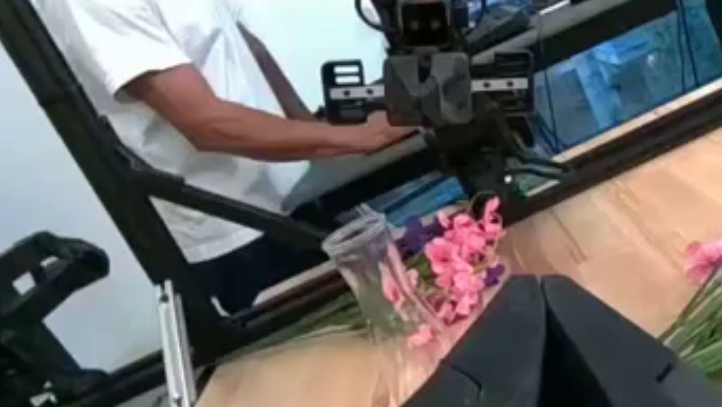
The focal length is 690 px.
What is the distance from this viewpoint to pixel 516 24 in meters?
1.13

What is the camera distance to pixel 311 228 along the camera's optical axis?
0.79 m

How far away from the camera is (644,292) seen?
478mm

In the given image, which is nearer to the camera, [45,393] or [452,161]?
[452,161]

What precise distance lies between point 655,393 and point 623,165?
712mm

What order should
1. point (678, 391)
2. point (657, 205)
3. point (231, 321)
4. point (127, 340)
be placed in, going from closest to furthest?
point (678, 391) → point (657, 205) → point (231, 321) → point (127, 340)

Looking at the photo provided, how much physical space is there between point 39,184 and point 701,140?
9.653ft

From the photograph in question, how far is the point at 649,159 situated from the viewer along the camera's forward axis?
718 mm

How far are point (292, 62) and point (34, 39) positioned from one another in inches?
93.98

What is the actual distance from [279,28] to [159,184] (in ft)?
7.82

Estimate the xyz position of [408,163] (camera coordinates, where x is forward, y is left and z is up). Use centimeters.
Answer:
(112.4, -8.2, 6.6)

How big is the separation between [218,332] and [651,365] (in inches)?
31.17

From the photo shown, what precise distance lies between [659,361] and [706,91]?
822 mm

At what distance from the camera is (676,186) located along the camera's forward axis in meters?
0.61

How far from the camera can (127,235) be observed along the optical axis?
793 mm

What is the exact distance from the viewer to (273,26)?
3039 millimetres

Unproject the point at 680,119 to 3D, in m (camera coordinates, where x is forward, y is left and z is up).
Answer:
(0.752, -0.374, 0.099)

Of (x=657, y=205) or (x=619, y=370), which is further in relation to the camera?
(x=657, y=205)

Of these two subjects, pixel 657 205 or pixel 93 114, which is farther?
pixel 93 114

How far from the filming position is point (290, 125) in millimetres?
1036

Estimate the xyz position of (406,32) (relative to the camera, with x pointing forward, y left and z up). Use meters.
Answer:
(0.611, -0.042, 0.153)

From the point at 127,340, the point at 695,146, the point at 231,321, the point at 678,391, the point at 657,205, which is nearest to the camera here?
the point at 678,391

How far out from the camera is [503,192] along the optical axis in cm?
75.0
